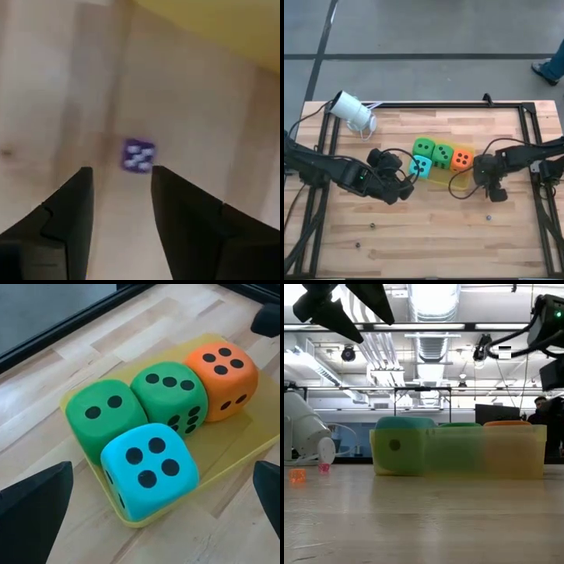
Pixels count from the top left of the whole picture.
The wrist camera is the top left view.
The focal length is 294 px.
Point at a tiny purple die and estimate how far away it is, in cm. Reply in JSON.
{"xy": [137, 154], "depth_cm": 13.1}
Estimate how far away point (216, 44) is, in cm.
12.7
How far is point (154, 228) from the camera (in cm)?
13.7
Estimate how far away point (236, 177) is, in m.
0.132
